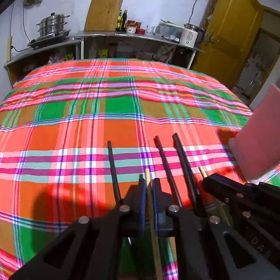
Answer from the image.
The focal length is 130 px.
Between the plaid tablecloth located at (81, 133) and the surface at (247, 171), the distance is 9.9 inches.
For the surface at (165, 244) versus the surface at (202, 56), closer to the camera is the surface at (165, 244).
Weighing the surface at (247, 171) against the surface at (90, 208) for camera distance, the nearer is the surface at (90, 208).
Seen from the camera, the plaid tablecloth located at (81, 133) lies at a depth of 6.1 inches.
